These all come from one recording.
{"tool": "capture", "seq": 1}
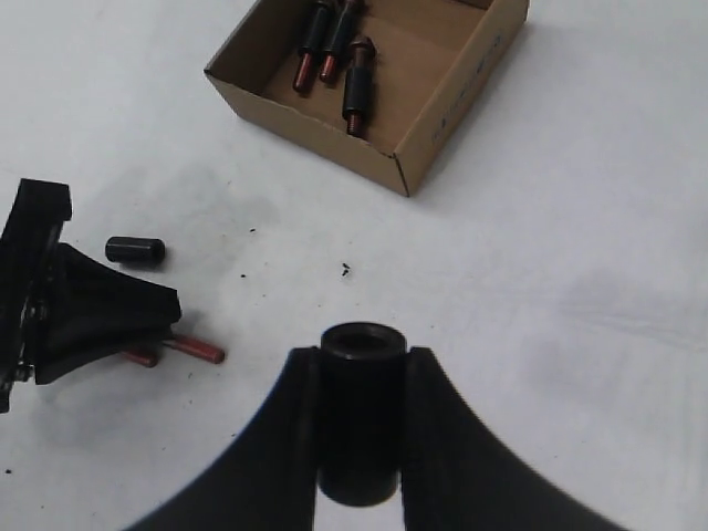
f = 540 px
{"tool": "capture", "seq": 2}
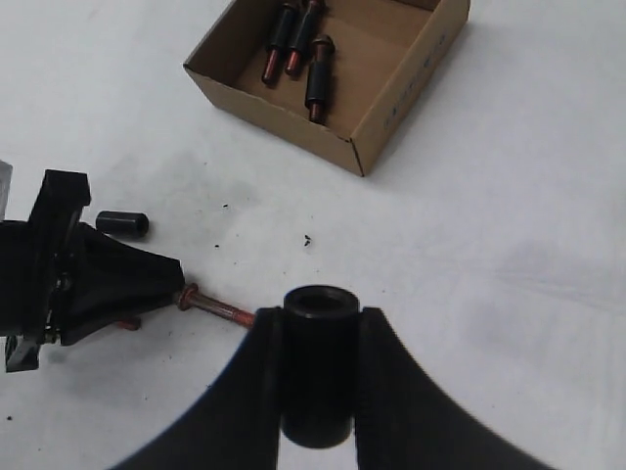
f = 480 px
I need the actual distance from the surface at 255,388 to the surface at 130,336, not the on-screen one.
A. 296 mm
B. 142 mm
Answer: A. 296 mm
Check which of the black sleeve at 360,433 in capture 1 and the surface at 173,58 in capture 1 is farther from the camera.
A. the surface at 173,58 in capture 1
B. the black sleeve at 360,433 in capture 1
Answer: A. the surface at 173,58 in capture 1
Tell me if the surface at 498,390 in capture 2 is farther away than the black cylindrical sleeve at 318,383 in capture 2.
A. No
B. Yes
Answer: B. Yes
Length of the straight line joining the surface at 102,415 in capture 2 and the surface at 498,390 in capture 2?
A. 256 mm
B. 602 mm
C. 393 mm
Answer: A. 256 mm
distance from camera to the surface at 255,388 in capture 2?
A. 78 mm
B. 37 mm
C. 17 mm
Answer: A. 78 mm
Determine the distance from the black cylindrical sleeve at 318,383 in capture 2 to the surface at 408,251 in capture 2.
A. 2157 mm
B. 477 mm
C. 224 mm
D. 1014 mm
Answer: C. 224 mm
